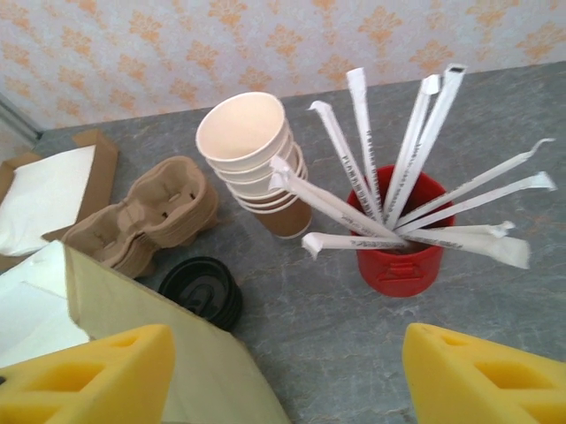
I need to move sideways to line up with the red cup, and the move is 103 mm right.
The remaining forward travel before the fingers are even with the red cup is 192 mm.
